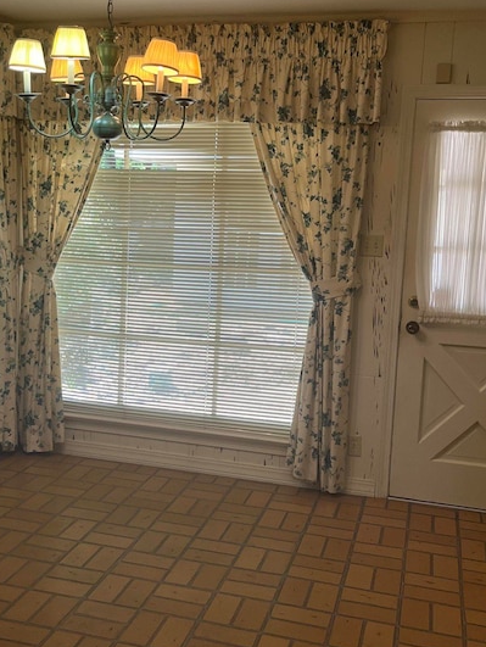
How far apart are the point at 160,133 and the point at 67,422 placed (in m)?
1.89

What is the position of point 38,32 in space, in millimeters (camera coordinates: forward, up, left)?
(4360, 1716, 1205)

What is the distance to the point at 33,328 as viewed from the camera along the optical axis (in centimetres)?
461

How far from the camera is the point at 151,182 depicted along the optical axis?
446 cm

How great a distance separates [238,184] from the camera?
4337mm

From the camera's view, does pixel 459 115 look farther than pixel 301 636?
Yes

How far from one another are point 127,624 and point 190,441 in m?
1.77

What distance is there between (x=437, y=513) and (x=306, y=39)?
2.64 meters

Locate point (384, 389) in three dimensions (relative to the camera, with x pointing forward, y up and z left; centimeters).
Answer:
(431, -36, -78)

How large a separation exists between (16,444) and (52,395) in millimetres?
391

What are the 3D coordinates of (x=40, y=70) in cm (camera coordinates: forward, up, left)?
(263, 90, 72)

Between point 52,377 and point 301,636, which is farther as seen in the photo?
point 52,377

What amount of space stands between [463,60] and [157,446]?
9.16 ft

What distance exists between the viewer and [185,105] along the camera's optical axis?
9.60 ft

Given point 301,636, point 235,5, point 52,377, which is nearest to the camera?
point 301,636

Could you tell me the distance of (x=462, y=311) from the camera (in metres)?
4.12

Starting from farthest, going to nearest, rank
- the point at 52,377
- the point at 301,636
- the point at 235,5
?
1. the point at 52,377
2. the point at 235,5
3. the point at 301,636

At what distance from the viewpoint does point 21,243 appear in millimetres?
4612

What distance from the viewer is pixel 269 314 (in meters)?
4.39

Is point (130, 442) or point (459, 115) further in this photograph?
point (130, 442)

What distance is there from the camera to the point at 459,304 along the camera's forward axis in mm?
4119

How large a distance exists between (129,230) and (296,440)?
1580 mm

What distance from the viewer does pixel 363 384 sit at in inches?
171
